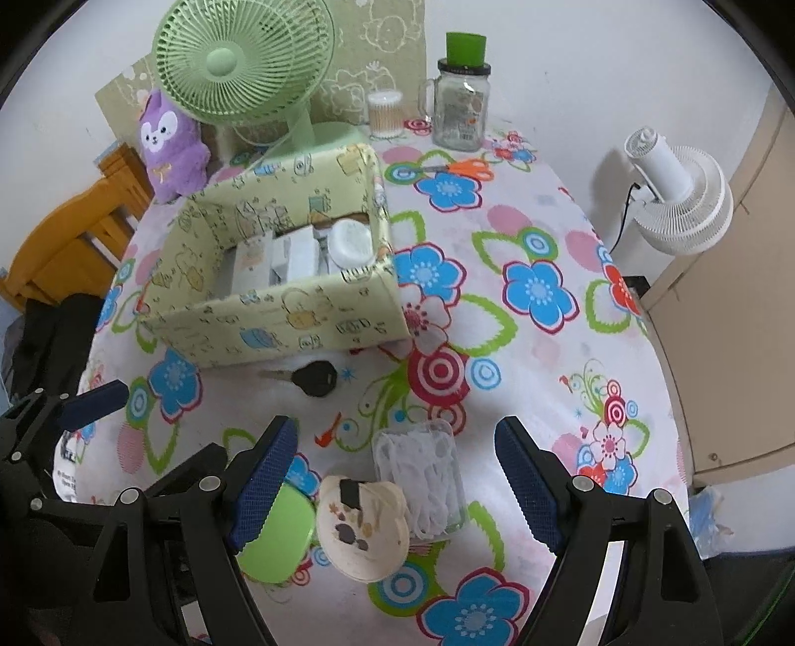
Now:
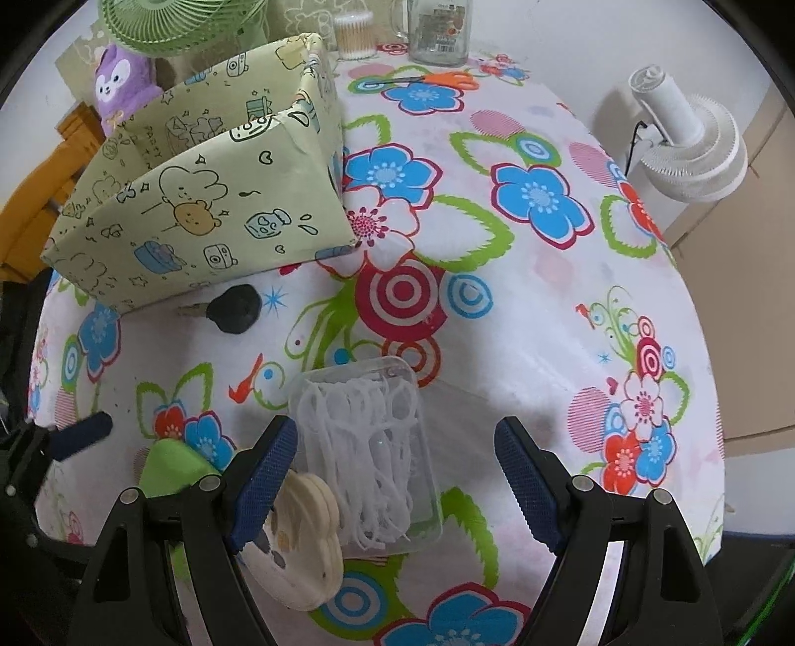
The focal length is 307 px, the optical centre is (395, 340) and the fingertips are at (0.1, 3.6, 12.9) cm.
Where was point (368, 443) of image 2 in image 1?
[424, 473]
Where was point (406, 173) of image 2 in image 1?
[440, 273]
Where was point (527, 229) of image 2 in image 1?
[527, 320]
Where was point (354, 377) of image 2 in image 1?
[410, 430]
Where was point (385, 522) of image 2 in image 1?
[433, 522]
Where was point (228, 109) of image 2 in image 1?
[293, 201]
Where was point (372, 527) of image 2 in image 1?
[426, 526]
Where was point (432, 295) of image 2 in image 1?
[460, 373]
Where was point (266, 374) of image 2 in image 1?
[344, 427]
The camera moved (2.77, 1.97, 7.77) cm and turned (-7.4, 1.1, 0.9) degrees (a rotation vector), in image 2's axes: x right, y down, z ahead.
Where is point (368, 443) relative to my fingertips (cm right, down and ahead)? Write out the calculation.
In image 1: (424, 473)
Lens distortion: small
Corrected for the turn = (424, 473) rotated by (7.4, -1.1, -0.9) degrees = (419, 428)
Disparity in x = 419 - 368 = 51 px
Pixels from centre = 419 - 395 = 24 px
Depth = (focal length * move right - pixels from centre * move ahead) / disparity = (307 * 2.77 - 24 * 7.77) / 51 = (850.39 - 186.48) / 51 = 663.91 / 51 = 13.0 cm
Right of the camera ≈ -1.2 cm
Down from the camera ≈ 4.6 cm
From the fingertips = (right, down, depth) - fingertips = (-1.2, 4.6, 13.0) - (0.1, 3.6, 12.9) = (-1.3, 1.0, 0.1) cm
Between the fingers? yes
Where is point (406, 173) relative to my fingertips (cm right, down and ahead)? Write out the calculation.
In image 1: (440, 273)
Lens distortion: too large to triangulate
Estimated depth ≈ 19.6 cm
Right of the camera ≈ 0.8 cm
Down from the camera ≈ -12.0 cm
From the fingertips = (right, down, depth) - fingertips = (0.8, -12.0, 19.6) - (0.1, 3.6, 12.9) = (0.7, -15.6, 6.7) cm
Between the fingers? no
